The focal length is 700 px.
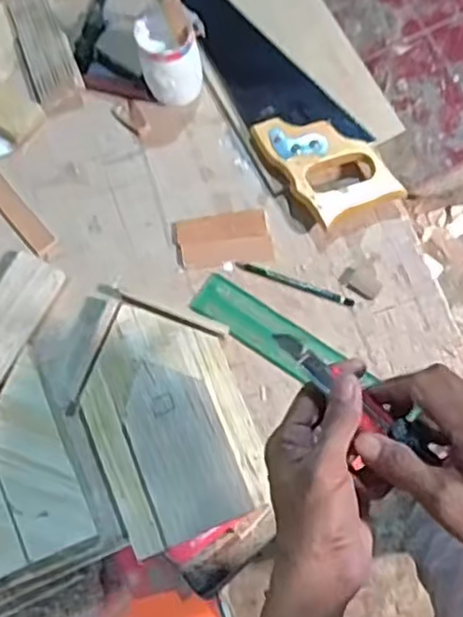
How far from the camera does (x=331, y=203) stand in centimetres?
70.4

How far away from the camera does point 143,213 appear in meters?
0.75

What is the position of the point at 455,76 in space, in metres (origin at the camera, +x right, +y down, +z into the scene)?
(0.471, -0.486, 1.433)

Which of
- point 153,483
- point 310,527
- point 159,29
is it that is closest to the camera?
point 310,527

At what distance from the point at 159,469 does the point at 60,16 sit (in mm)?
519

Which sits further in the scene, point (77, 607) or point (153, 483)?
point (77, 607)

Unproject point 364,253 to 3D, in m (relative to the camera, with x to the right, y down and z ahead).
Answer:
(0.139, -0.058, 0.718)

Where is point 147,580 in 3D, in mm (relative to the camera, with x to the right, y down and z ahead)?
(-113, 372, 956)

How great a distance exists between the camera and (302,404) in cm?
45.8

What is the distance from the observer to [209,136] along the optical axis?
29.95 inches

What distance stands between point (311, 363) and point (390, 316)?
0.893 ft

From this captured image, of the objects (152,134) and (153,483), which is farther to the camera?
(152,134)

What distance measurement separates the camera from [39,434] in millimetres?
679

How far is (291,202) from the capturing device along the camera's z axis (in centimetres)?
74.1

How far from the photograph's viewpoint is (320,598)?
40.1 cm

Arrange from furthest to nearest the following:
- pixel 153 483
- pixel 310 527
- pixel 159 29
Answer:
pixel 159 29 > pixel 153 483 > pixel 310 527

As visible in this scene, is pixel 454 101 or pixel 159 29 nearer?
pixel 159 29

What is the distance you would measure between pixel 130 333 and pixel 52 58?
32.7 centimetres

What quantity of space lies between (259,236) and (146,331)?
0.509 ft

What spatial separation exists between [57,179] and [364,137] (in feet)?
1.09

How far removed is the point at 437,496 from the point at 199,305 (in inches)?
14.92

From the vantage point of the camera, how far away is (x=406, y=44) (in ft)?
4.81

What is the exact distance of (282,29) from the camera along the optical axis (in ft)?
2.54
